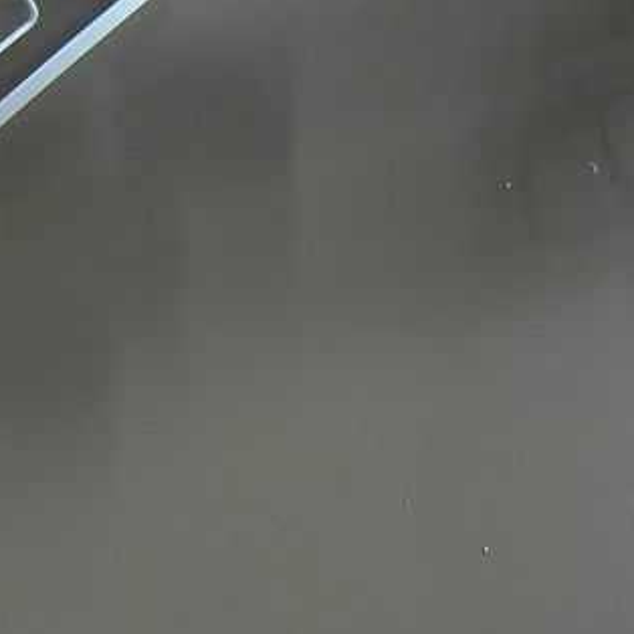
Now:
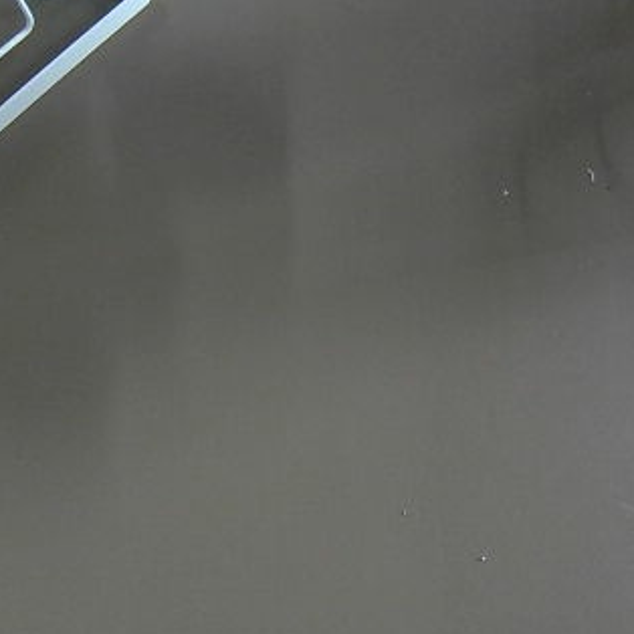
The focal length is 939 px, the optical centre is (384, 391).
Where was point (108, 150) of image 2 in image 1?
[111, 142]
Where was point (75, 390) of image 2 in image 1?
[78, 381]
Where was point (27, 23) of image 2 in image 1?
[31, 15]
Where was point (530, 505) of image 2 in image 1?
[532, 497]
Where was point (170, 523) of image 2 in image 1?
[173, 514]
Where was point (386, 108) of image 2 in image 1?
[389, 100]
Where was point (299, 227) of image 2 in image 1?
[302, 219]
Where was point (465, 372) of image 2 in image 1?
[468, 364]
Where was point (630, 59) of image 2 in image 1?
[633, 52]
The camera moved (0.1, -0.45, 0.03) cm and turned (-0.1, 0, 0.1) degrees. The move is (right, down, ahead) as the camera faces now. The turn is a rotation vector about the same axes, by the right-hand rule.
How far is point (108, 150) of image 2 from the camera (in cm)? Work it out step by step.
Match in image 1: (111, 142)
Lens distortion: small
Corrected for the turn = (111, 142) rotated by (0.1, 0, -0.1) degrees = (110, 141)
Parallax in y = 141 - 150 = -9 px, too small to triangulate
Depth ≈ 46.9 cm
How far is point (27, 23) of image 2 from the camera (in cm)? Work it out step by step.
Match in image 1: (31, 15)
Lens distortion: small
Corrected for the turn = (31, 15) rotated by (0.1, 0, -0.1) degrees = (30, 14)
Parallax in y = 14 - 23 = -9 px, too small to triangulate
Depth ≈ 47.1 cm
